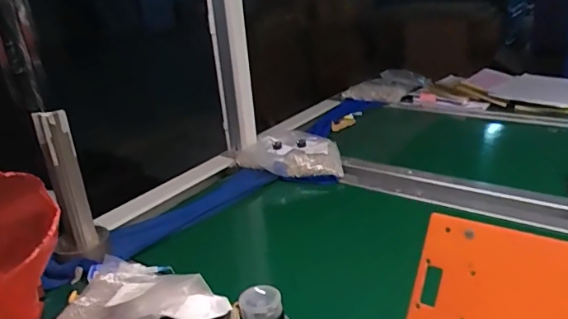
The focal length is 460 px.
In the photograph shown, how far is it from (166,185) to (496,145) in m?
0.886

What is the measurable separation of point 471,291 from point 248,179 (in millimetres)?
688

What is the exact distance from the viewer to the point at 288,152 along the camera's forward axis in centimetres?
102.3

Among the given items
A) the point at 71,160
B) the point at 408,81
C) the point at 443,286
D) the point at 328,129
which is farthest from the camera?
the point at 408,81

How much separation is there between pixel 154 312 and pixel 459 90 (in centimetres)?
111.4

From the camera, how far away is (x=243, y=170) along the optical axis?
3.395 ft

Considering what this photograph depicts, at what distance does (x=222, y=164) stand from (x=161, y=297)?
51.3 centimetres

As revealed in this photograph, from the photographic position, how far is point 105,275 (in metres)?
0.669

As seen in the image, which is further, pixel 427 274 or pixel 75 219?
pixel 75 219

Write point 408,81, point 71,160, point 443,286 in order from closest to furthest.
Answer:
point 443,286
point 71,160
point 408,81

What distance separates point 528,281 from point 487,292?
0.096 feet

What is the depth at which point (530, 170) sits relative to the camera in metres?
1.248

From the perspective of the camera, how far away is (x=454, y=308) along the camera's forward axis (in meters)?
0.350

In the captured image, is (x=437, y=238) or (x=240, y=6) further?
(x=240, y=6)

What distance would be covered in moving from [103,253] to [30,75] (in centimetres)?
140.2

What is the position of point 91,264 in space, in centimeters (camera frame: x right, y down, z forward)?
(-29.6, 16.1, 71.0)

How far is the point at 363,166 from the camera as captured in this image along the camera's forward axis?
1.016 metres

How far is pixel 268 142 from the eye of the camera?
3.483ft

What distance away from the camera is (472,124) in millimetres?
1275

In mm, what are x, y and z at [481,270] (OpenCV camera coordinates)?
(150, 84, 348)

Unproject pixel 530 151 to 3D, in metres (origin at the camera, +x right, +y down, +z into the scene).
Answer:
(0.666, -0.023, 1.239)

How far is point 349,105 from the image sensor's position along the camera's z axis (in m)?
1.386

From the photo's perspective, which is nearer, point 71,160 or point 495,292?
point 495,292
